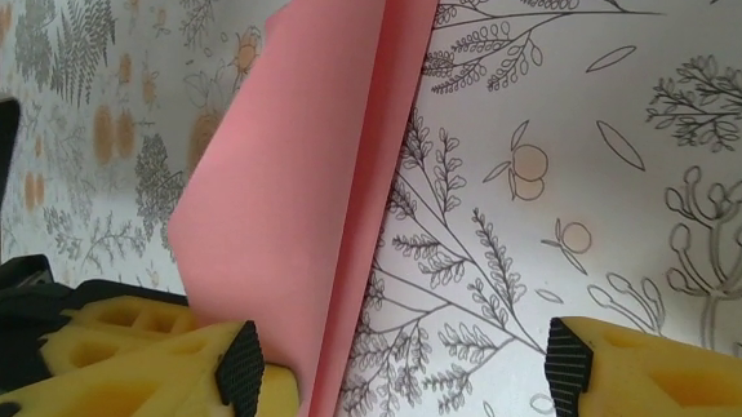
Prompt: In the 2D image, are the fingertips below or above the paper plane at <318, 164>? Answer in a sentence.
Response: In the 2D image, the fingertips are below the paper plane at <318, 164>.

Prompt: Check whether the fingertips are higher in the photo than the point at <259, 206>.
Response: No.

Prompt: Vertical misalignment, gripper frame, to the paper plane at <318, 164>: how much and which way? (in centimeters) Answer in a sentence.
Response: Relative to where the jaws point in the wrist view, the paper plane at <318, 164> is 1.5cm up.

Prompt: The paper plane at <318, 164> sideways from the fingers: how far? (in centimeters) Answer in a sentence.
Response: The arm's lateral step to align the jaws with the paper plane at <318, 164> is 2.1cm to the left.

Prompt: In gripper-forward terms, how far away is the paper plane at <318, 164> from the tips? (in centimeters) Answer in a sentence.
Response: Moving straight along its axis, the tool tip reaches the level of the paper plane at <318, 164> after 4.4cm.

